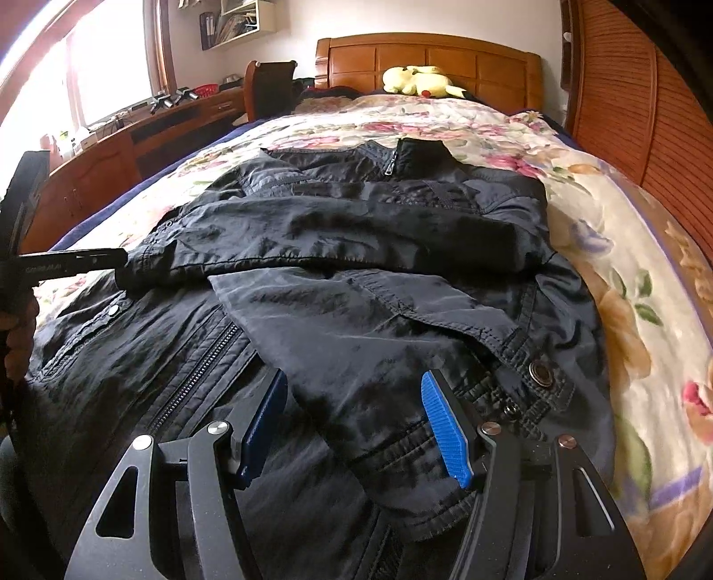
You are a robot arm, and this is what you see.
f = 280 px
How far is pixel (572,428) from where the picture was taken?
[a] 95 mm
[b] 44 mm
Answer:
[a]
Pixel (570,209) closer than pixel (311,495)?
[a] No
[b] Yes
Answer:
[a]
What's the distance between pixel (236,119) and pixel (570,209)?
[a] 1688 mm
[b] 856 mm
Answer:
[a]
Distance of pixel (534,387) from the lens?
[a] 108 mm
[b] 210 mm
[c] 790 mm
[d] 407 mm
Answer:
[a]
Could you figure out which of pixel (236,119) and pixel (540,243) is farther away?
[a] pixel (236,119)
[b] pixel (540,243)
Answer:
[a]
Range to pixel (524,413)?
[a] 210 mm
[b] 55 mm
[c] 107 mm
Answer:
[c]
